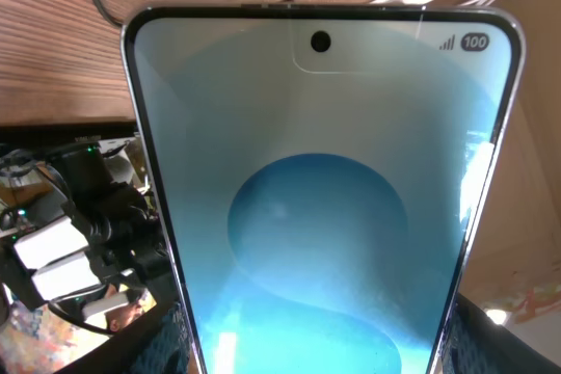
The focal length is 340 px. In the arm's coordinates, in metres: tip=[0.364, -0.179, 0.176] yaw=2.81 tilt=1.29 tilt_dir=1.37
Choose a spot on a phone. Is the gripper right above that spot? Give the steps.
Phone: pixel (322, 110)
Where the gripper would land: (316, 307)
Offset right in the image ≈ 0.023 m
Offset up in the image ≈ 0.024 m
Image right, in the arm's axes = (cos(yaw), sin(yaw)) = (cos(2.81), sin(2.81)) = (-0.946, 0.326)
Image up, in the arm's axes = (-sin(yaw), cos(yaw)) = (-0.326, -0.946)
Move = offset right * image right + offset up * image up = 0.023 * (-0.946, 0.326) + 0.024 * (-0.326, -0.946) = (-0.030, -0.015) m
New position = tip + move = (0.364, -0.179) + (-0.030, -0.015) = (0.334, -0.194) m
Length of the move = sqrt((-0.030)^2 + (-0.015)^2) = 0.034 m
Lined up (within 0.02 m)? 0.034 >= 0.02, so no
